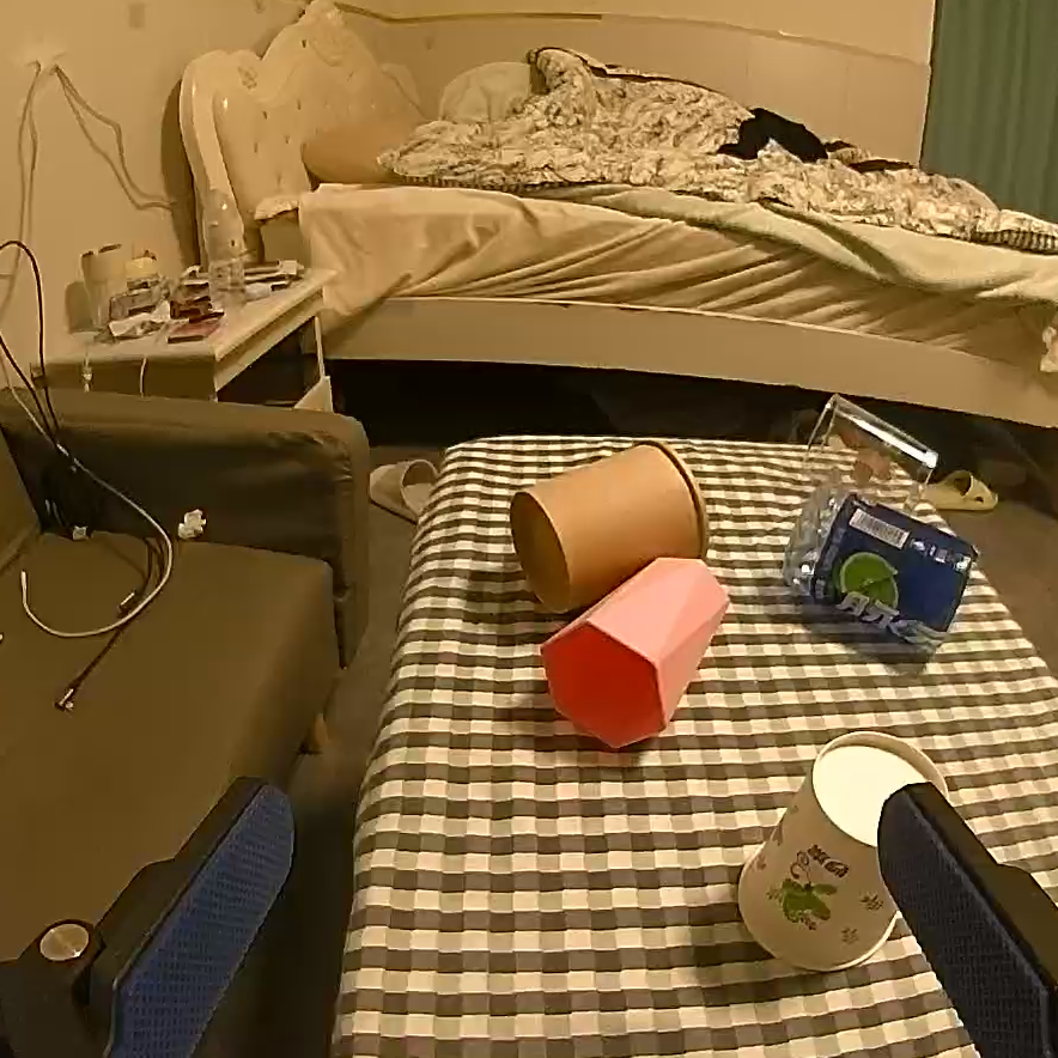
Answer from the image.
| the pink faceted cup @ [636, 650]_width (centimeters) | 6 |
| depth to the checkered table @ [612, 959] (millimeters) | 262 |
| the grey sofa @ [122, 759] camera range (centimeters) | 55 |
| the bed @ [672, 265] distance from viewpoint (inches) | 53 |
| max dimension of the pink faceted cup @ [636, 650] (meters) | 0.11 |
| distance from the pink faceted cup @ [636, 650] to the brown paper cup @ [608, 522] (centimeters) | 10 |
